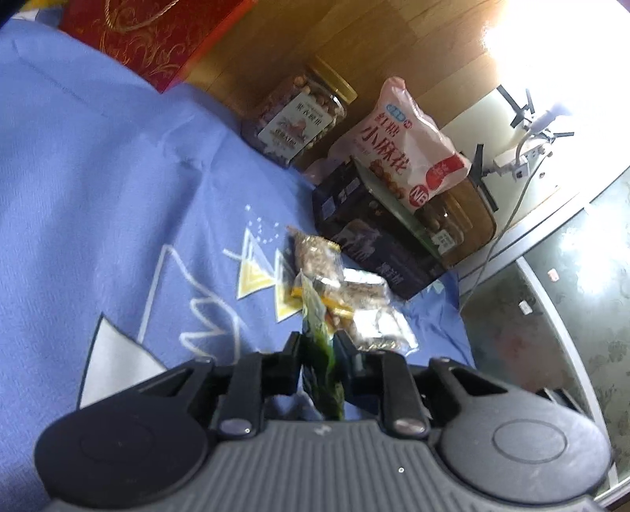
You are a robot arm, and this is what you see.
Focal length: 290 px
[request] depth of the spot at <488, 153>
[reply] That's 539 mm.
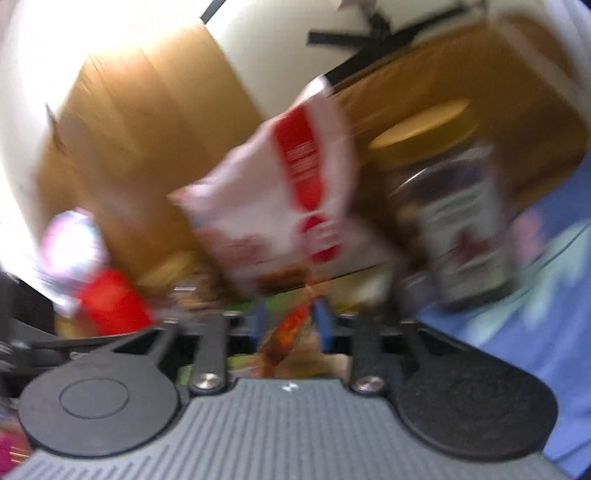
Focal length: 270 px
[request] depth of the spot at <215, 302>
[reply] That's 377 mm.
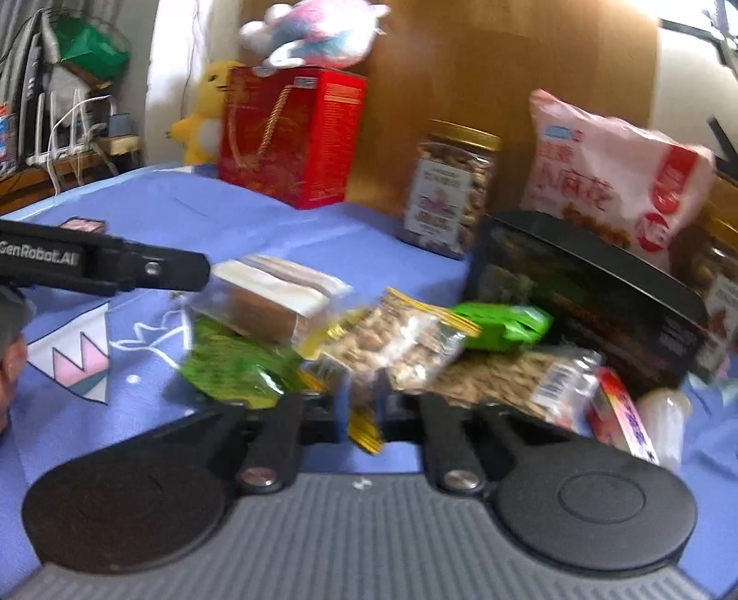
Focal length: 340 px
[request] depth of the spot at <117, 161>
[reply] That's 608 mm.
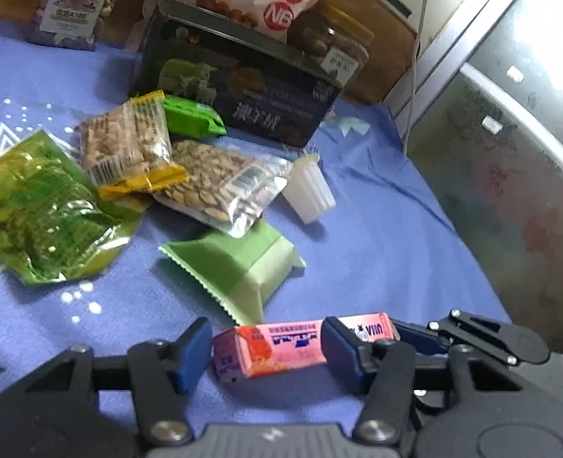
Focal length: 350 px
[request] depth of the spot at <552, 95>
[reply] That's 465 mm.
